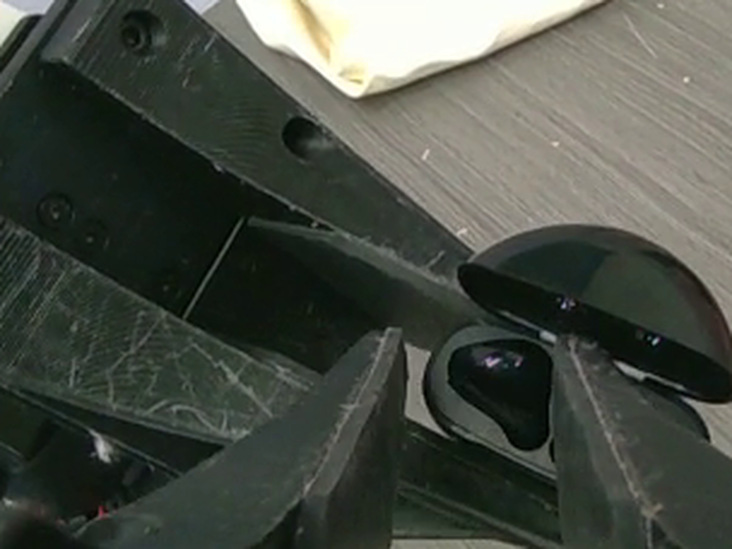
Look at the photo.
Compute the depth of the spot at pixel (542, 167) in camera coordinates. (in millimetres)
461 millimetres
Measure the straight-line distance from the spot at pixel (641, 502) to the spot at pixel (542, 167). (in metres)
0.394 metres
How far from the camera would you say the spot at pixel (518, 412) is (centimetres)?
14.9 centimetres
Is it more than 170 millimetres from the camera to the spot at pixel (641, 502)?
nope
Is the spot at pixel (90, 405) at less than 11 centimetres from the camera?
nope
